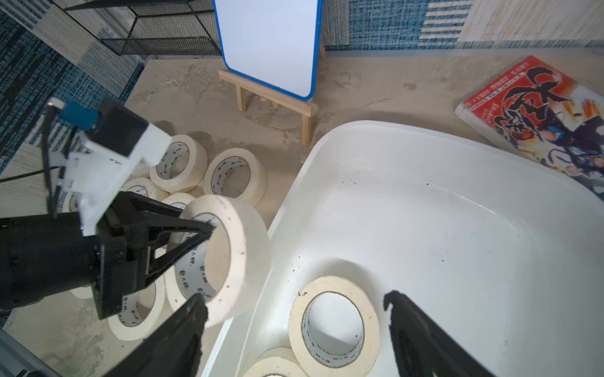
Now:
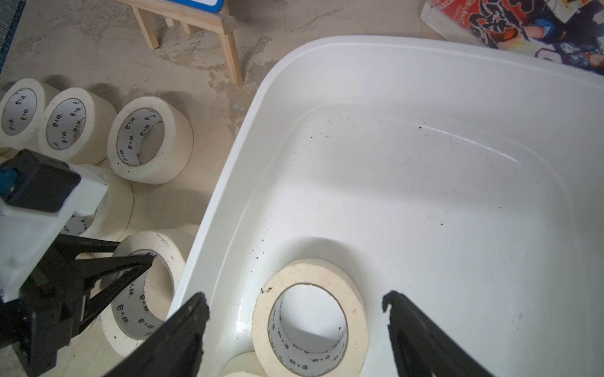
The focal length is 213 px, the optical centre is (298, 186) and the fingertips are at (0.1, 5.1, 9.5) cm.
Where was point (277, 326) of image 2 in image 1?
[307, 327]
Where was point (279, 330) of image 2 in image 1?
[308, 331]
